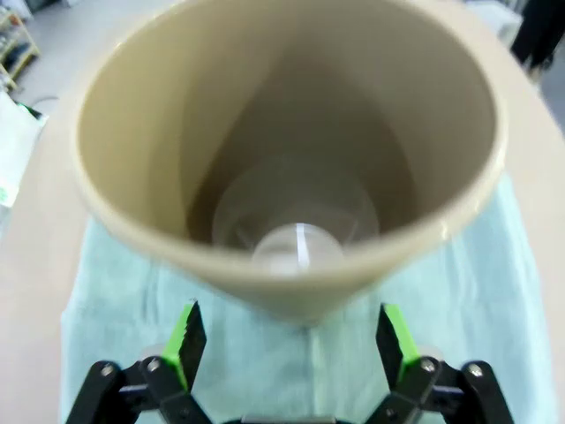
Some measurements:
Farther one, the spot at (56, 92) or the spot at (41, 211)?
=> the spot at (56, 92)
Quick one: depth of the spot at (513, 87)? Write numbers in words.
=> twenty-seven centimetres
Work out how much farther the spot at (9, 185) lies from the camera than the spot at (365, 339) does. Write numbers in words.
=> twenty-one centimetres
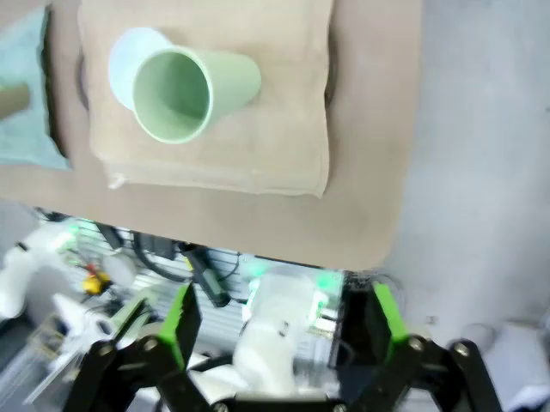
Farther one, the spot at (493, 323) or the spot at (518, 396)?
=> the spot at (493, 323)
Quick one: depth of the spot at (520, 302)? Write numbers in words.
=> one hundred thirty-three centimetres
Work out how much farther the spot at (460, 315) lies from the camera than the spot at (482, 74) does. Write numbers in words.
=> fifty-five centimetres
